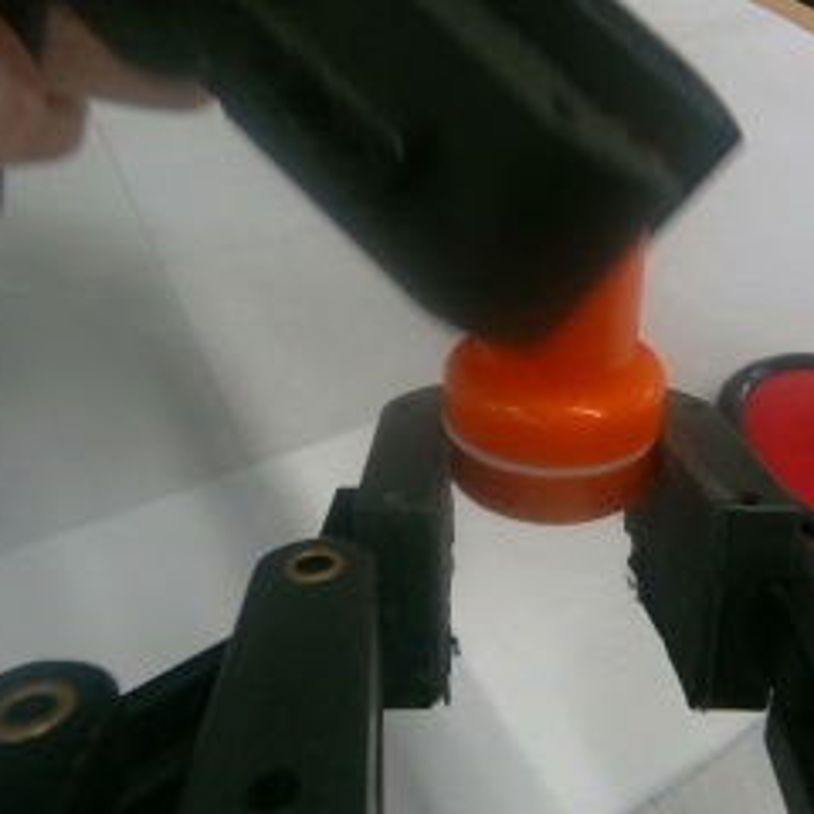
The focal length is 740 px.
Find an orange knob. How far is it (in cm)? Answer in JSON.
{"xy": [551, 401], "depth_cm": 7.9}
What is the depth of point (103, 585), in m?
0.155
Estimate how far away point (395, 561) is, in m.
0.072
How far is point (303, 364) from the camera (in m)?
0.205
